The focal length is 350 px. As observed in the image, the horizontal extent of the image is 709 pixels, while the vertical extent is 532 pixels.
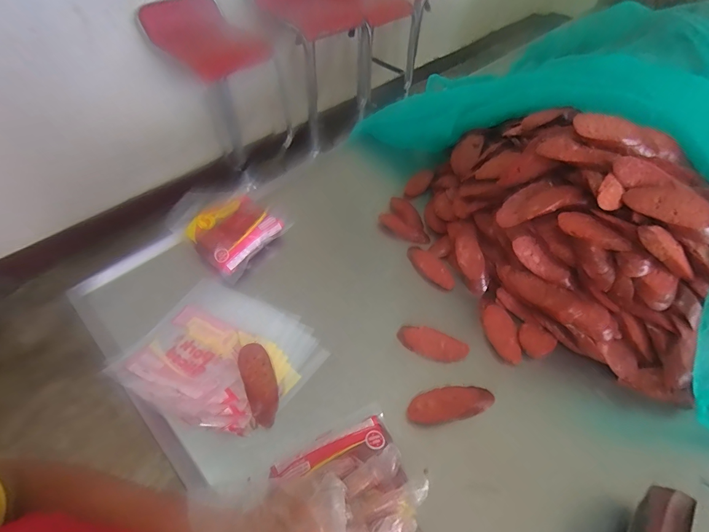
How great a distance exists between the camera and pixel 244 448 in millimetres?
396

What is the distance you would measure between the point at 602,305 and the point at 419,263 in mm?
251

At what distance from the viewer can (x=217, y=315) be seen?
0.501 metres

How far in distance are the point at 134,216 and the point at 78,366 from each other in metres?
0.585

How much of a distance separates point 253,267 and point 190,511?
332 millimetres

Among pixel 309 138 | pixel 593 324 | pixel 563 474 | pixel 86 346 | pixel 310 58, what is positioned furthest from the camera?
pixel 309 138

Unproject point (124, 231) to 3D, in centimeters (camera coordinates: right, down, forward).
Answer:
(-92.2, -13.9, 139.5)

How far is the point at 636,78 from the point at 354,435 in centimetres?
63.7

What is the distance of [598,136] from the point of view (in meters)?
0.418

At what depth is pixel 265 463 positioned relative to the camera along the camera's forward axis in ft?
1.262

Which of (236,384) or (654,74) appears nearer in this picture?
(236,384)

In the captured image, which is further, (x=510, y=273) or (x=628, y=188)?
(x=510, y=273)

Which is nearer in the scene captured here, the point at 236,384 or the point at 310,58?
the point at 236,384

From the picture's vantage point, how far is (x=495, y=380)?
453 mm

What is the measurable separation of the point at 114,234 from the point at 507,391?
153.2 centimetres

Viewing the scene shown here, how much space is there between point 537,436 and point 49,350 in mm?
1619

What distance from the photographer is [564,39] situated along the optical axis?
1.133 meters

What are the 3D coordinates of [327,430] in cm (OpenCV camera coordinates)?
(-3.2, 19.1, 40.4)

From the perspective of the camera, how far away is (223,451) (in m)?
0.391

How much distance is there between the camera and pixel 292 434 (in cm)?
40.4

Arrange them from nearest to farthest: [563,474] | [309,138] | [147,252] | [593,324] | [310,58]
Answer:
[563,474]
[593,324]
[147,252]
[310,58]
[309,138]

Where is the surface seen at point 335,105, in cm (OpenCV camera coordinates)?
(-13.2, -109.4, 237.0)

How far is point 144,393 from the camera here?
0.404 meters
